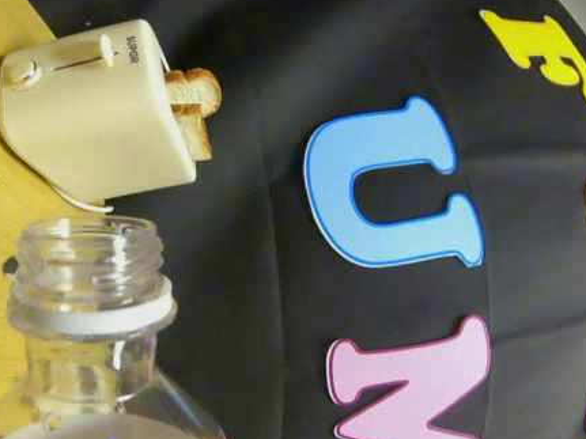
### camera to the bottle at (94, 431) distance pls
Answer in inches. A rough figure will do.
3 in

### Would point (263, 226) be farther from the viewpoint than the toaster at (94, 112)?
yep

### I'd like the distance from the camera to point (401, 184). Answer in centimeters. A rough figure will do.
75 cm

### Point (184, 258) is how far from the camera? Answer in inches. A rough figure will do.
26 in

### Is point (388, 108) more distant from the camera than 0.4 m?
yep

